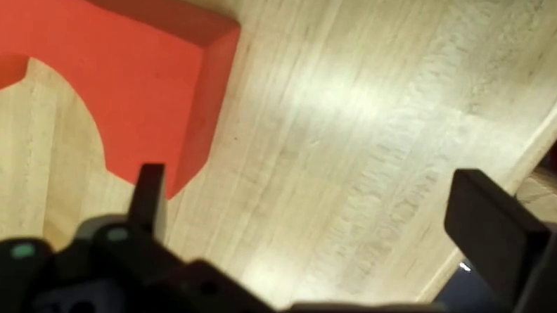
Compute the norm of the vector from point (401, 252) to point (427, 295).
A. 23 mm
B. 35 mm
A. 23 mm
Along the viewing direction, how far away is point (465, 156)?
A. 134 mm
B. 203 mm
B. 203 mm
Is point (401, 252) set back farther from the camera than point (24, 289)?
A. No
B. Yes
B. Yes
